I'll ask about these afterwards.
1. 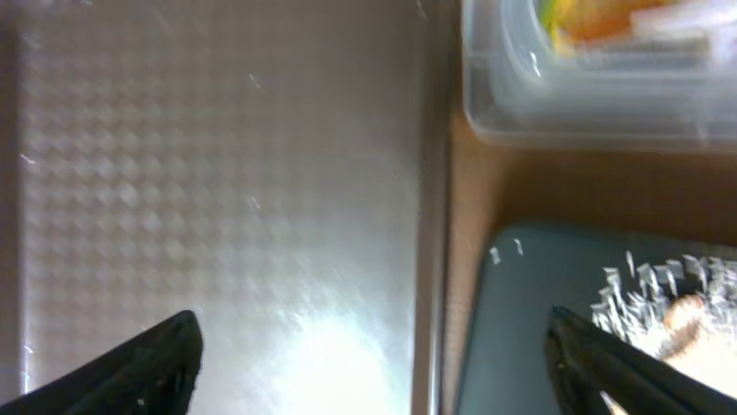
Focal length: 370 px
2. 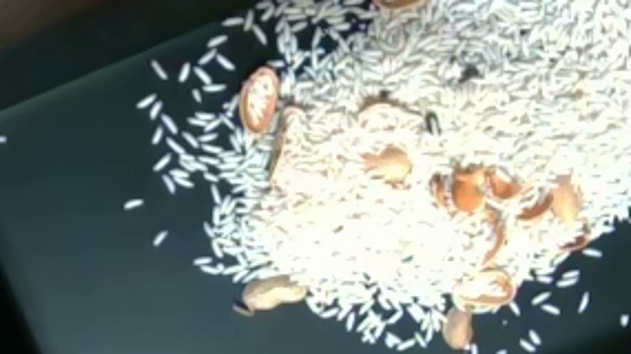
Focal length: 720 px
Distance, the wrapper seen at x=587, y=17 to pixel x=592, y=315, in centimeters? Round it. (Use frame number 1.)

about 15 cm

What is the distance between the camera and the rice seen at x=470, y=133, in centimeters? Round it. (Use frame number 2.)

about 24 cm

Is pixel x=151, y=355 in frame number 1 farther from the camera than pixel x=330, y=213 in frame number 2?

nope

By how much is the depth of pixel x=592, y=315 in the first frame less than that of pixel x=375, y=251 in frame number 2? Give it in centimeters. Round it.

4 cm

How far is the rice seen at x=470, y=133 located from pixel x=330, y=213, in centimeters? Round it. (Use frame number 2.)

about 5 cm

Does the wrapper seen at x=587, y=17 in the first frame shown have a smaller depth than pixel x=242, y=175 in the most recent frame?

yep

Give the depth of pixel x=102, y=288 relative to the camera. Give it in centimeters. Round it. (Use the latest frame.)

about 23 cm

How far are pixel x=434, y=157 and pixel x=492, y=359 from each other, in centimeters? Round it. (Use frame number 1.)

about 12 cm

